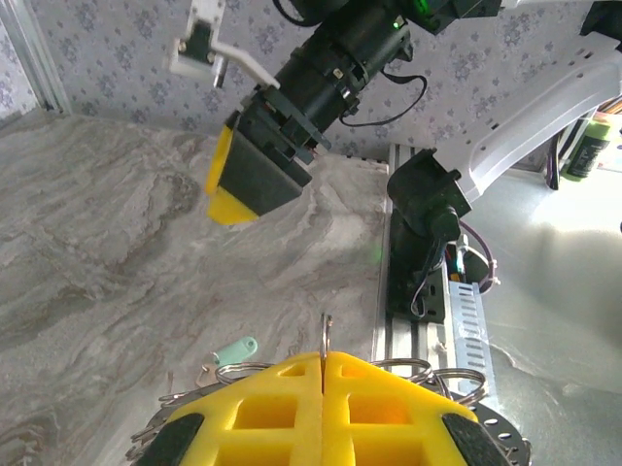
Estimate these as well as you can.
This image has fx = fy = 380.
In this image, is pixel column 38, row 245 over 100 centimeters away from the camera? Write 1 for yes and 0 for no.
0
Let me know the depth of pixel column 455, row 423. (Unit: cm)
6.1 centimeters
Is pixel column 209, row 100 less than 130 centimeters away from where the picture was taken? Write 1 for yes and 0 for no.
1
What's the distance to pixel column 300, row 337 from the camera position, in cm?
42.1 centimeters
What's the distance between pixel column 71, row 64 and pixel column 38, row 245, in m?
0.478 meters
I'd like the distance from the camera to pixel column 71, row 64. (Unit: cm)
77.1 centimeters
